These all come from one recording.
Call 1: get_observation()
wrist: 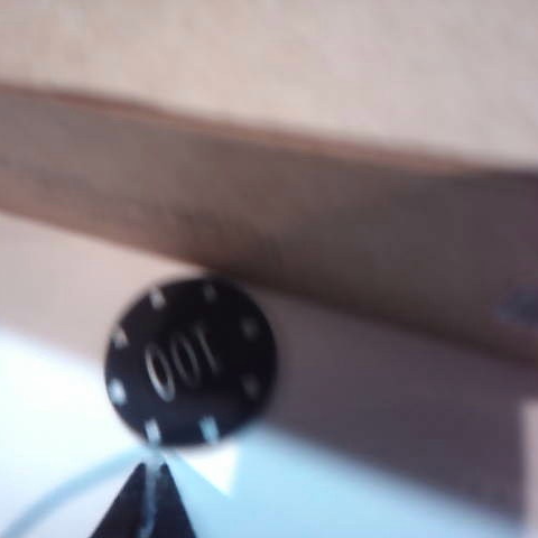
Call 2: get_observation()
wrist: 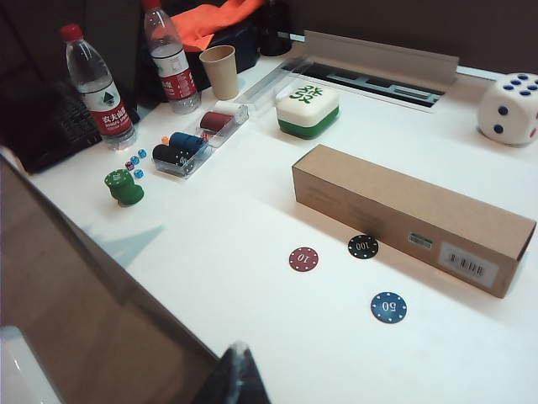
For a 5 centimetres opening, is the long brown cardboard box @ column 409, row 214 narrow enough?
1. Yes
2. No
2
